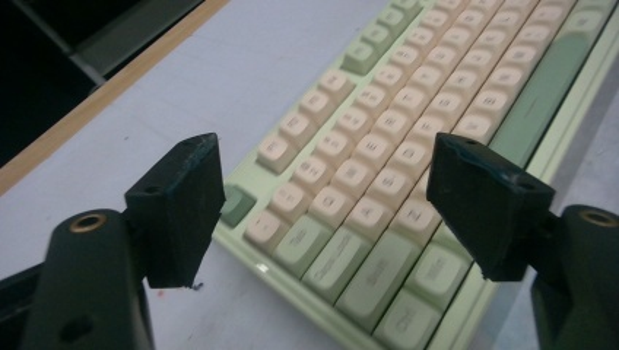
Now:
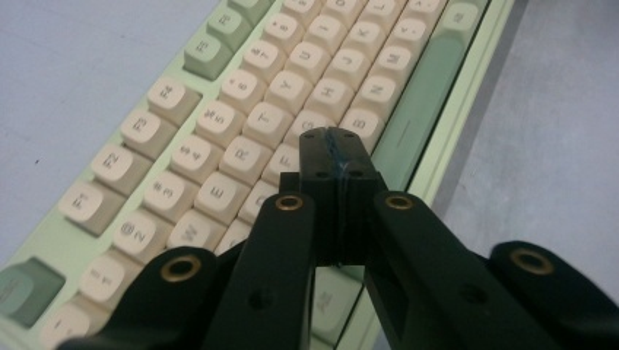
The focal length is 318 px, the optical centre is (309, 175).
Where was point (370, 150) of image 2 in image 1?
[499, 122]
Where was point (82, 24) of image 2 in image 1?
[252, 50]
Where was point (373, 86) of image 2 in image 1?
[501, 74]
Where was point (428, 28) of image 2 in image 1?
[552, 32]
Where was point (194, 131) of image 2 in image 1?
[353, 106]
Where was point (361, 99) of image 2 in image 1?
[490, 85]
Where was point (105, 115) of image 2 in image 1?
[268, 109]
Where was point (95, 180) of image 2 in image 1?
[282, 134]
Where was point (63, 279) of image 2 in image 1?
[254, 200]
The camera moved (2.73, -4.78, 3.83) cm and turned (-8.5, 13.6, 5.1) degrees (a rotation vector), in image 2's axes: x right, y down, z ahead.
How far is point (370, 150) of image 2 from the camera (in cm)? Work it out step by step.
Same point in image 1: (499, 122)
Lens distortion: small
Corrected for the turn = (499, 122) rotated by (8.5, -13.6, -5.1) degrees = (406, 67)
Disparity in y = 67 - 150 = -83 px
Pixels from centre = 67 - 175 = -108 px
Depth = (focal length * move down - pixels from centre * move ahead) / disparity = (318 * (-4.78) - (-108) * 3.83) / (-83) = (-1520.04 - (-413.64)) / (-83) = -1106.4 / (-83) = 13.3 cm
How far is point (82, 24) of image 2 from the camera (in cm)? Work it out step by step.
Same point in image 1: (252, 50)
Lens distortion: small
Corrected for the turn = (252, 50) rotated by (8.5, -13.6, -5.1) degrees = (145, -12)
Disparity in x = 145 - 82 = 63 px
Pixels from centre = 145 - 309 = -164 px
Depth = (focal length * move right - pixels from centre * move ahead) / disparity = (318 * 2.73 - (-164) * 3.83) / 63 = (868.14 - (-628.12)) / 63 = 1496.26 / 63 = 23.8 cm
